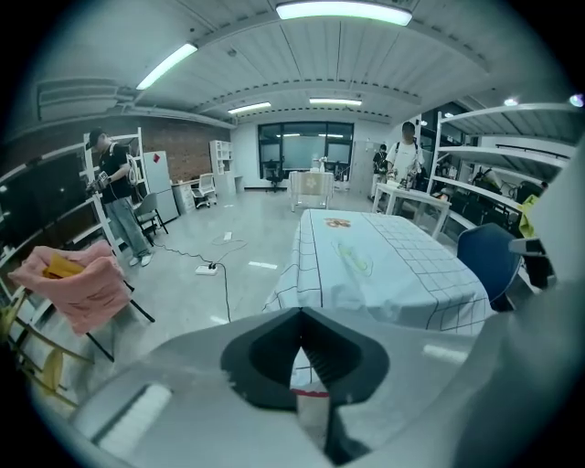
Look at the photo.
Judging from the image, how far is the point at 181,181 from the point at 414,205? Give it in feet.

16.4 feet

Judging from the image, how far is the point at 360,218 from the point at 374,144? Give it in feet.

12.4 feet

Judging from the image, how far is the point at 292,198 from the point at 284,150? Give it in feet.

8.5 feet

How far from the camera would you say the point at 292,198 is? Give it in feet.

7.5 feet

Camera-to-point at 181,181 range? Give it in feet.

8.1 feet

